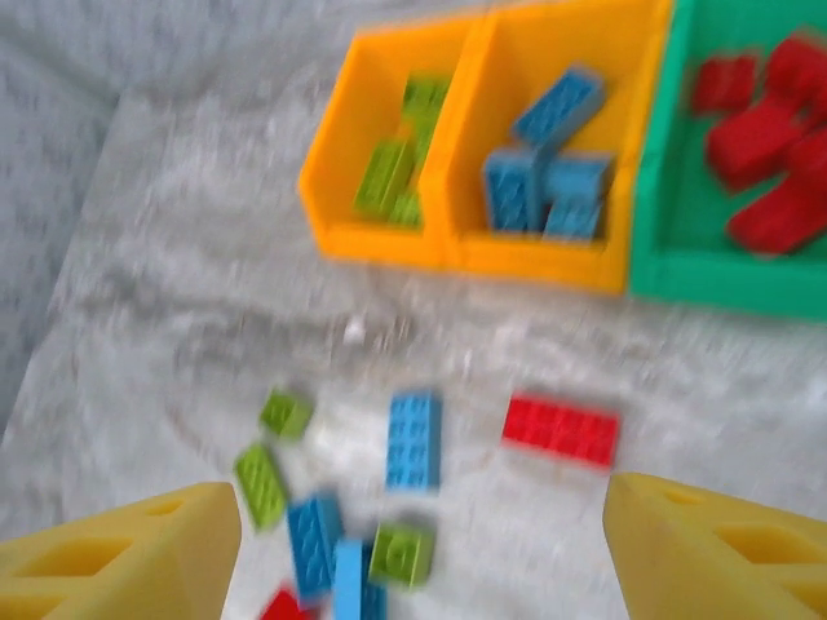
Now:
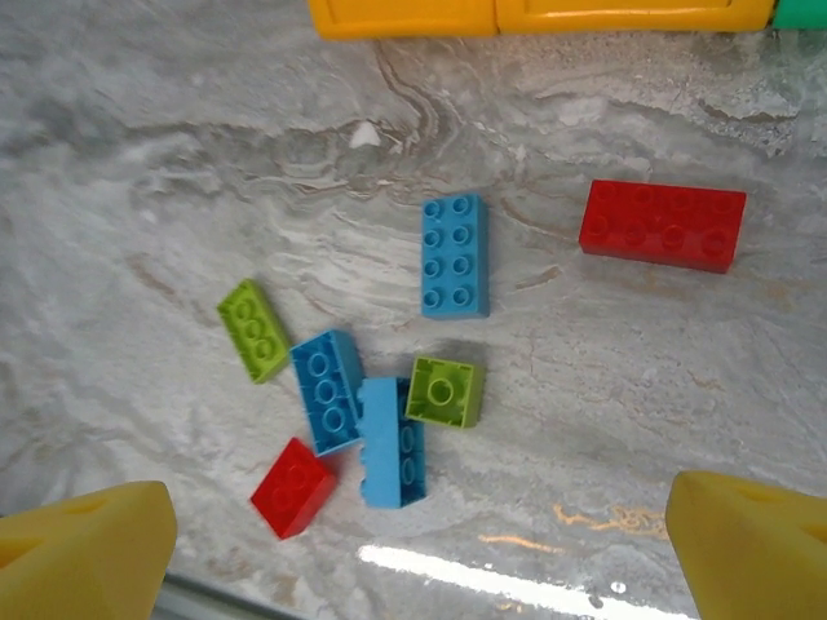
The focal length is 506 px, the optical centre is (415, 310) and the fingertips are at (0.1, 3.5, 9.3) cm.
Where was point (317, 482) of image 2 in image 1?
out of view
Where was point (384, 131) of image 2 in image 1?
[368, 329]
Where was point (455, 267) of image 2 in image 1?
[412, 453]
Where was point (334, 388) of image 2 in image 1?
[316, 546]
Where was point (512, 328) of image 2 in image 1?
[456, 503]
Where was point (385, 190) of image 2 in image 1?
[367, 377]
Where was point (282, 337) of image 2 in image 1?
[280, 495]
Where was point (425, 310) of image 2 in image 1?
[388, 486]
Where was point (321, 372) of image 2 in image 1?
[307, 531]
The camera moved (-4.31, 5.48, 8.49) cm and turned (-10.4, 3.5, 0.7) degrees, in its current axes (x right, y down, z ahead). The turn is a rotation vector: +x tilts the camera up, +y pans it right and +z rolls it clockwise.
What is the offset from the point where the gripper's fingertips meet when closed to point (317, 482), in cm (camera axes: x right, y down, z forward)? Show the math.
Same point in image 1: out of view, so can't triangulate
Depth by eye ≈ 27.5 cm
Right of the camera = (x - centre x) × depth / focal length = (317 - 415) × 27.5 / 506 = -5.3 cm
Down from the camera = (y - centre y) × depth / focal length = (482 - 310) × 27.5 / 506 = 9.3 cm
From the fingertips = (right, down, depth) - fingertips = (-5.3, 9.3, 27.5) - (0.1, 3.5, 9.3) = (-5.4, 5.8, 18.2) cm
Between the fingers? no
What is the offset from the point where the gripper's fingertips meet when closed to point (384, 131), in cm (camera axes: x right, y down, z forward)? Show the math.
Same point in image 1: (368, 329)
Lens distortion: small
With the camera's turn undone = (368, 329) rotated by (10.4, -3.5, -0.7) degrees = (336, 237)
Shift in y = 237 - 131 = 106 px
Pixels from centre = 237 - 310 = -73 px
Depth = (focal length × move down - pixels from centre × move ahead) / shift = (506 × 5.48 - (-73) × 8.49) / 106 = (2772.88 - (-619.77)) / 106 = 3392.65 / 106 = 32.0 cm
Right of the camera = (x - centre x) × depth / focal length = (384 - 415) × 32.0 / 506 = -2.0 cm
Down from the camera = (y - centre y) × depth / focal length = (131 - 310) × 32.0 / 506 = -11.3 cm
From the fingertips = (right, down, depth) - fingertips = (-2.0, -11.3, 32.0) - (0.1, 3.5, 9.3) = (-2.1, -14.8, 22.7) cm
Between the fingers? no
